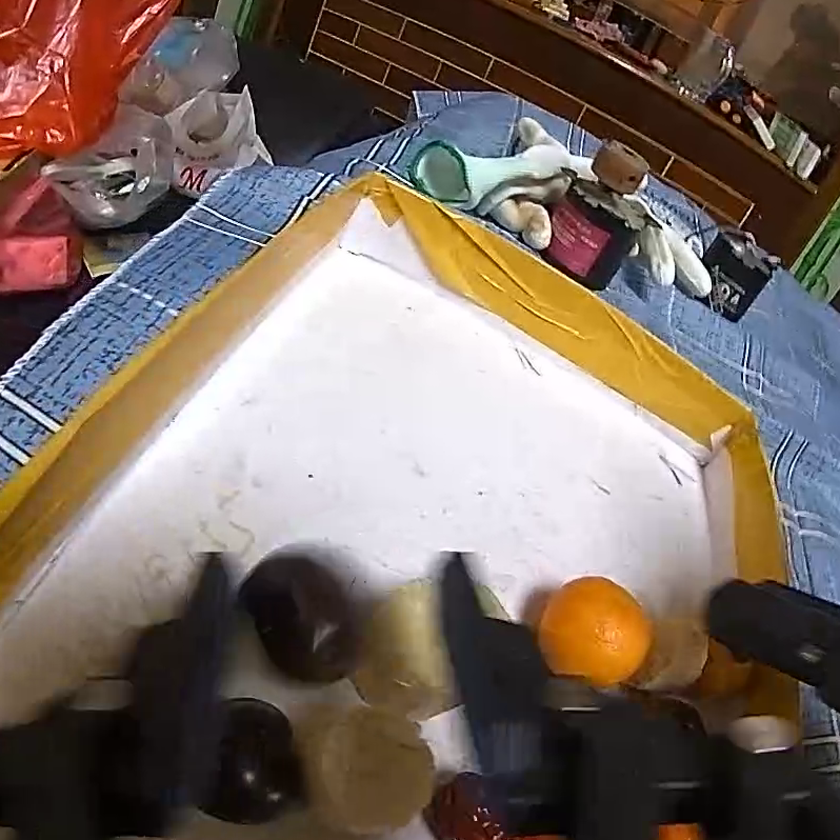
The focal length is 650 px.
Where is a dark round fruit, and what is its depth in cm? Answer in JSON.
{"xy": [302, 624], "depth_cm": 14.8}
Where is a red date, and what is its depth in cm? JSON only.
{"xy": [476, 835], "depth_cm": 12.6}
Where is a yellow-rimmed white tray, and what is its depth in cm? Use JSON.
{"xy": [550, 314], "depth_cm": 29.1}
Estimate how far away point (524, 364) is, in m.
0.29
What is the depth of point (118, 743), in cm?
7.3
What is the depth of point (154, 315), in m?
0.22
